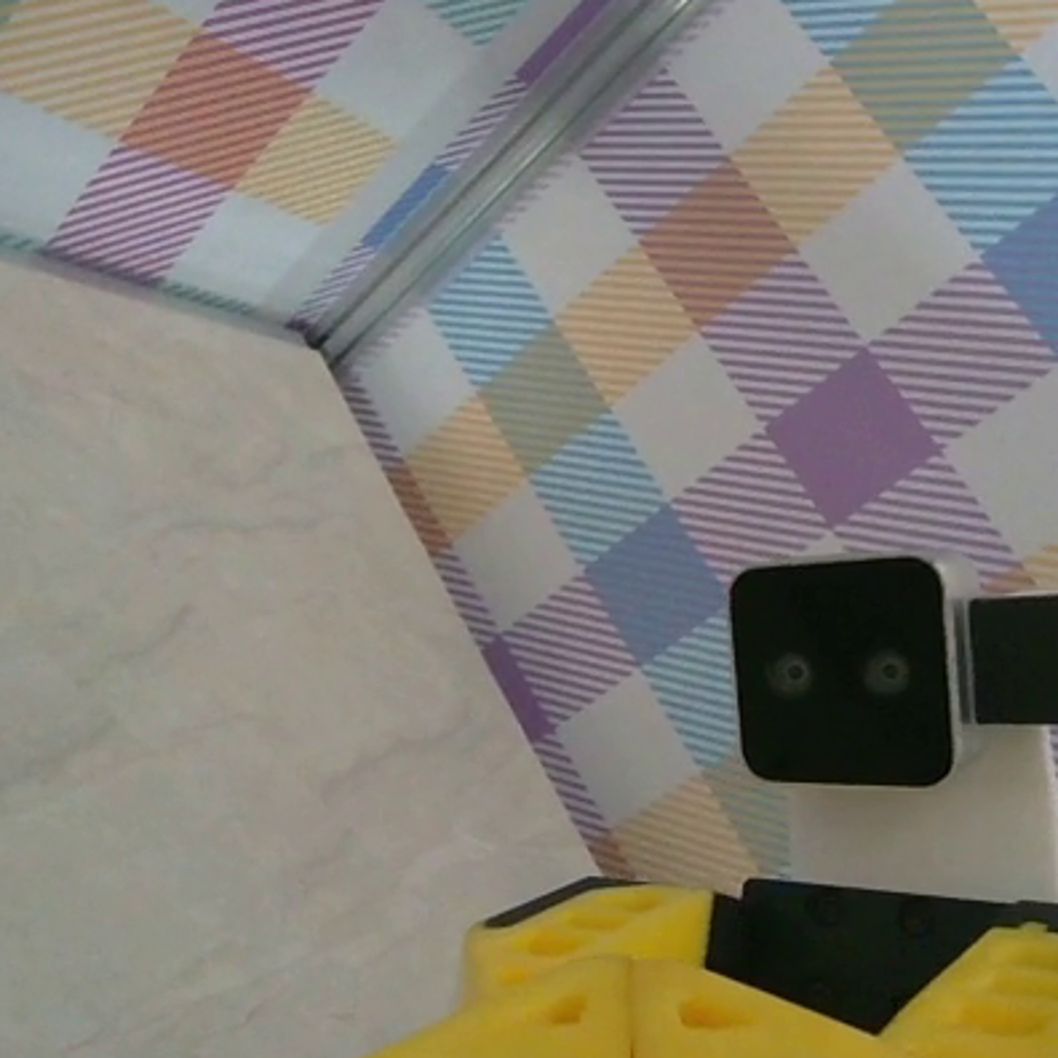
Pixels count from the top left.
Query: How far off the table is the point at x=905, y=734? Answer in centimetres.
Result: 34.7
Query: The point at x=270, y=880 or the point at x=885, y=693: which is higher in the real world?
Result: point at x=885, y=693
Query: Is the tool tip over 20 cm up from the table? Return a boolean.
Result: True
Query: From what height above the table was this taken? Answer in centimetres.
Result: 39.4
